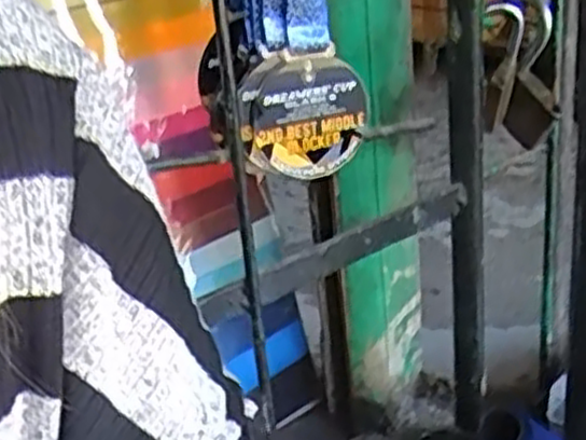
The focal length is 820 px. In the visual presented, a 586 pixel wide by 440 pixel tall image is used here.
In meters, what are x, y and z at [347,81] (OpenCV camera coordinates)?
(0.034, -0.087, 0.518)

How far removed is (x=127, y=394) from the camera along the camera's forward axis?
0.797ft

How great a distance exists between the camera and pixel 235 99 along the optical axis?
1.579 ft

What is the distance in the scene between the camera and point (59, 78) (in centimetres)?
22.3

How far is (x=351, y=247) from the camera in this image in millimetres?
592

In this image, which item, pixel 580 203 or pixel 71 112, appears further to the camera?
pixel 580 203

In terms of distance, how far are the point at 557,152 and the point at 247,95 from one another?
0.341 m

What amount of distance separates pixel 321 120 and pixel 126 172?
288mm

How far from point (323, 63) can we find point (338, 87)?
0.018 metres

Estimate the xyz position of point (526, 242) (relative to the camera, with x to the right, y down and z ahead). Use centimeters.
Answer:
(34.3, 3.2, 121.2)

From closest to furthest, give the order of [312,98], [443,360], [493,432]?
[312,98] → [493,432] → [443,360]

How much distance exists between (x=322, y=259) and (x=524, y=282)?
615 millimetres

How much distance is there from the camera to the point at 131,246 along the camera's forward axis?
239mm

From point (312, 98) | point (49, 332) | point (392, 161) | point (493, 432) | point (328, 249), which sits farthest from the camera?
point (392, 161)

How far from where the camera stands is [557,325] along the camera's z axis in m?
0.780

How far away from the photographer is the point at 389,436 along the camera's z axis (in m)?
0.793

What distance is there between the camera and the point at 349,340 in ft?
2.509

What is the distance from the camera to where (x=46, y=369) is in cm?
21.7

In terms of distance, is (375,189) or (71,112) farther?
(375,189)

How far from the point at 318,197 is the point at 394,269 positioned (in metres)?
0.111

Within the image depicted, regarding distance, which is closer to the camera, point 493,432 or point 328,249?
point 328,249

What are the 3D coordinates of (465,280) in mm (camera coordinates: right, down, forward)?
(142, 50, 678)

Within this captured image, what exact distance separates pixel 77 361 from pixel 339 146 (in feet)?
1.078
